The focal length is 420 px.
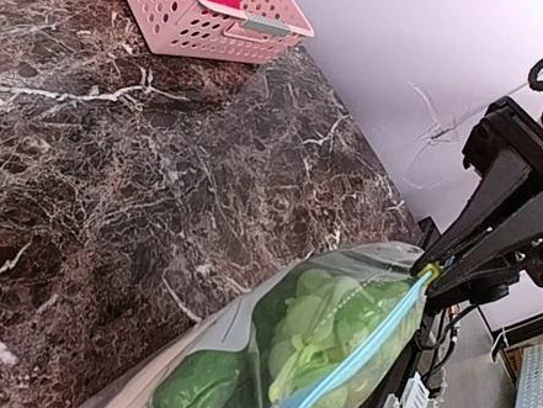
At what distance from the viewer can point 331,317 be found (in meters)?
0.165

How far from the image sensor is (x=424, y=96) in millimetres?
688

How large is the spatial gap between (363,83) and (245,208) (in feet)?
1.489

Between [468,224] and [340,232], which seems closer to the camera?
[468,224]

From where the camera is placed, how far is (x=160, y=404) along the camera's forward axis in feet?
0.497

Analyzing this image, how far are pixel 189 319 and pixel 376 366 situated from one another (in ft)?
0.537

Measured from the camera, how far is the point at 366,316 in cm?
16.8

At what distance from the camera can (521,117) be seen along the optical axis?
0.199 metres

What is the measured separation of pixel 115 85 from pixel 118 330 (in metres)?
0.204

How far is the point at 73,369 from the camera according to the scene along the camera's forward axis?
0.211 meters

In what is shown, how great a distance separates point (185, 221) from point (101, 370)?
0.137 meters

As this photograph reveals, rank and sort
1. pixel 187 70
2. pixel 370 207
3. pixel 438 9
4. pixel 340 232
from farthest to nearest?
1. pixel 438 9
2. pixel 370 207
3. pixel 340 232
4. pixel 187 70

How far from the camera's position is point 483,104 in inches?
25.20

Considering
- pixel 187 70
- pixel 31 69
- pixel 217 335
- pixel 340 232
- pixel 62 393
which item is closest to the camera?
pixel 217 335

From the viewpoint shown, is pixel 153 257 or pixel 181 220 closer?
pixel 153 257

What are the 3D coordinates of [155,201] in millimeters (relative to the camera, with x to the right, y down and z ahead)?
(-88, -2, 313)

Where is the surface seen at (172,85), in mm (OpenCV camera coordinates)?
(-95, -114, 388)

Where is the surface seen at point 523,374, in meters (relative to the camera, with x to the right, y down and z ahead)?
(0.508, 0.339, 0.697)

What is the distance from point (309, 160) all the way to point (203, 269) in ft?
0.788

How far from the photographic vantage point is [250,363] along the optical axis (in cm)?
15.4

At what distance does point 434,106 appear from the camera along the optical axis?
0.685 metres

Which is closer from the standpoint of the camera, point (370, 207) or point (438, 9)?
point (370, 207)

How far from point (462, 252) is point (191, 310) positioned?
0.612ft
